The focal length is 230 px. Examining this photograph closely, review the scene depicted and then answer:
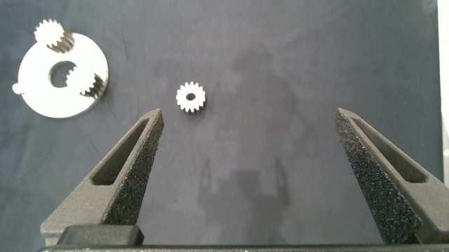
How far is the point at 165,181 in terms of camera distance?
1.088 feet

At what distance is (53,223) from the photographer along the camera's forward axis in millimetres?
64

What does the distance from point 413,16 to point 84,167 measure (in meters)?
0.566

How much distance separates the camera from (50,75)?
36.5cm

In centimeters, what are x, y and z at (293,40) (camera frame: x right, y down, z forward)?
(10.5, -13.7, 36.3)

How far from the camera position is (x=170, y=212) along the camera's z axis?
1.063ft

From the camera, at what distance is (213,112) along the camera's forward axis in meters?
0.347

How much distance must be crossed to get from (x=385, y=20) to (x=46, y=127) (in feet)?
1.847

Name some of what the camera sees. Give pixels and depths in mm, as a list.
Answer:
- plate [42,98]: 352 mm
- smaller gear [189,97]: 335 mm

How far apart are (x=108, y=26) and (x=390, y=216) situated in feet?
1.442

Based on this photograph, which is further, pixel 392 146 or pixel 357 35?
pixel 357 35

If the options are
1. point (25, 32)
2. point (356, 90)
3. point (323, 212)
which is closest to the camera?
point (323, 212)

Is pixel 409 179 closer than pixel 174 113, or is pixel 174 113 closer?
pixel 409 179

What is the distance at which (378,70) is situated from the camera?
350 millimetres

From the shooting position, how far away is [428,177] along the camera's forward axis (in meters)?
0.079

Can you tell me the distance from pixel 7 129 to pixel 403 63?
625mm

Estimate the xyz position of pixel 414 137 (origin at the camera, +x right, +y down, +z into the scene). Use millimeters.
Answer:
(274, 16, 331)

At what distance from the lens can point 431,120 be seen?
0.334m
